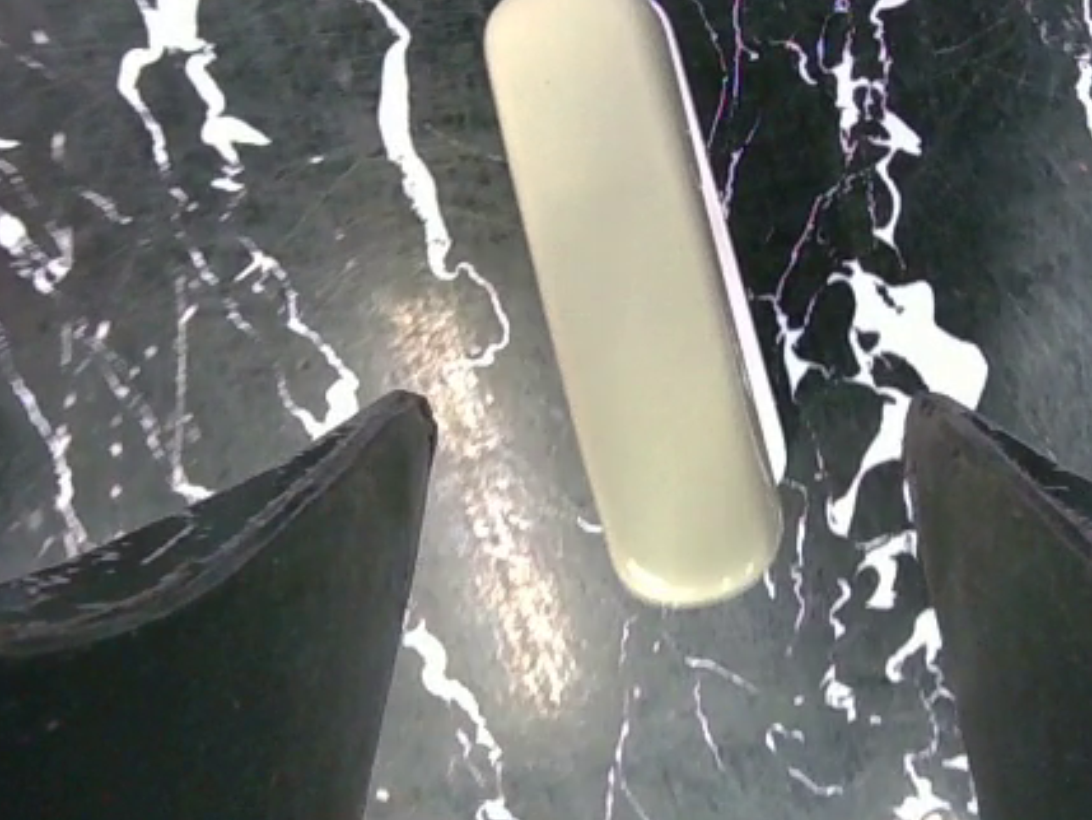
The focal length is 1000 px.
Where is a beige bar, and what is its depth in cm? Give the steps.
Location: (675, 411)
Edges: (546, 311), (730, 260)
Apparent size = √((730 − 546)² + (311 − 260)²) = 191 px
True size ≈ 3.1 cm
Depth = focal length × true size / apparent size = 1000 × 3.1 / 191 = 16.2 cm
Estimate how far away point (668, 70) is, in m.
0.161
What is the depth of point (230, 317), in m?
0.215
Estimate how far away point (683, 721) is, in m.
0.229
